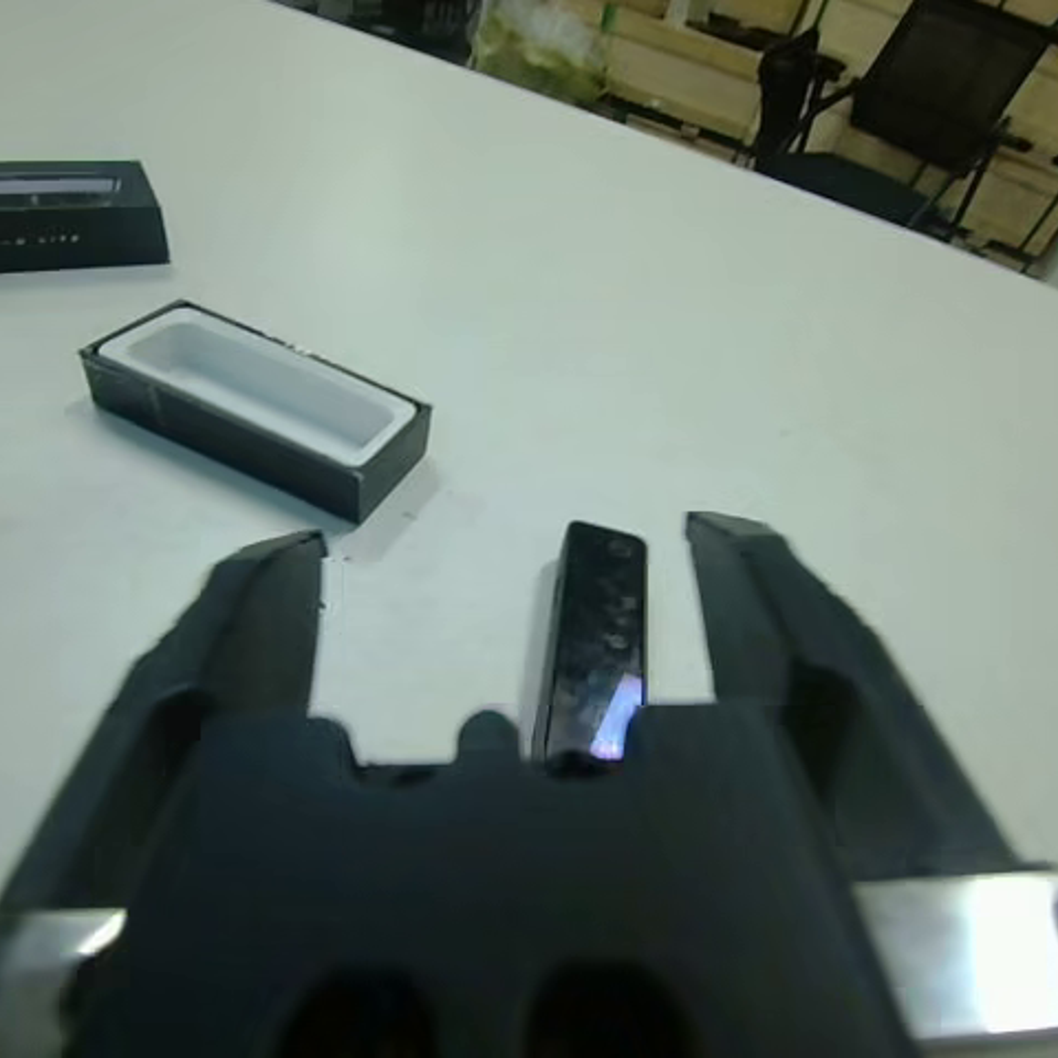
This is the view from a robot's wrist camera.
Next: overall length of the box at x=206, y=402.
roughly 11.1 centimetres
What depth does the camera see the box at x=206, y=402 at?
roughly 20.7 centimetres
